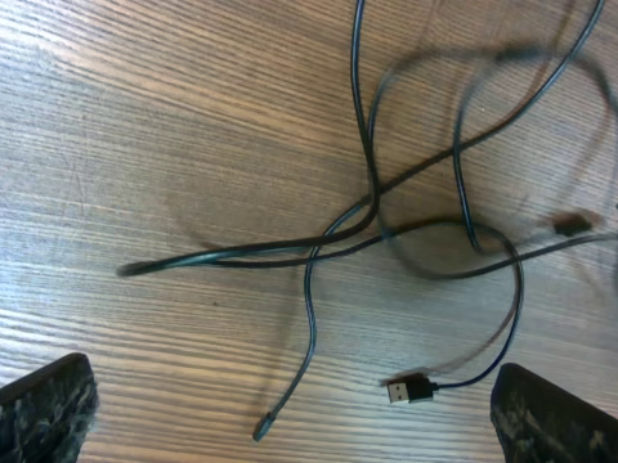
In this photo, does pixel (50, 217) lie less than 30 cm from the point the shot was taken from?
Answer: Yep
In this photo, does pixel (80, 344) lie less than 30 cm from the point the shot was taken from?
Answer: Yep
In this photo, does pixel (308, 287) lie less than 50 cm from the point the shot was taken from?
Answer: Yep
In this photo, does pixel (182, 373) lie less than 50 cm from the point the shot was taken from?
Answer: Yep
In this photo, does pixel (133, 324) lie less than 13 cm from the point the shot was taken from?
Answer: Nope
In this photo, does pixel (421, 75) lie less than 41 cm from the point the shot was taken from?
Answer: Yep
